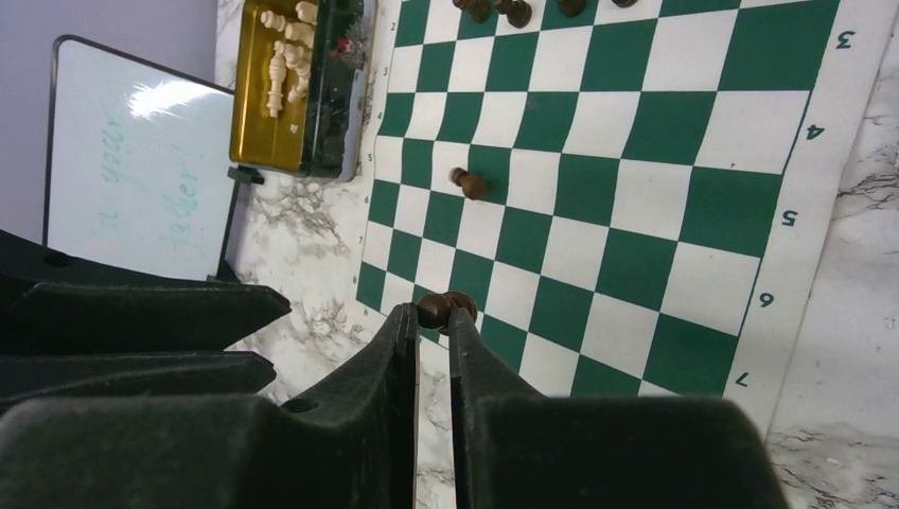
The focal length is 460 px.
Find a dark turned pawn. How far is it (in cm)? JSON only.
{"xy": [473, 182], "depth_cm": 30.8}
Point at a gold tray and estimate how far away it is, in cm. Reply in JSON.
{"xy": [266, 138], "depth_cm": 52.9}
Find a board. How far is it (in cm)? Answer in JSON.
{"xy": [650, 121], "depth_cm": 23.8}
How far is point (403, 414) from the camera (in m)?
0.090
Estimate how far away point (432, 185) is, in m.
0.353
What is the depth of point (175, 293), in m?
0.162
